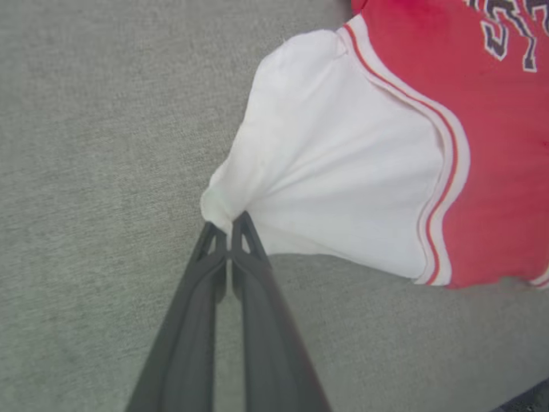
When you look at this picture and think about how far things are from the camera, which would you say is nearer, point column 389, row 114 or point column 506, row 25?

Point column 389, row 114

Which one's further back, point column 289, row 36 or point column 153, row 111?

Point column 289, row 36

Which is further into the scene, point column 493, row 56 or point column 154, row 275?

Point column 493, row 56

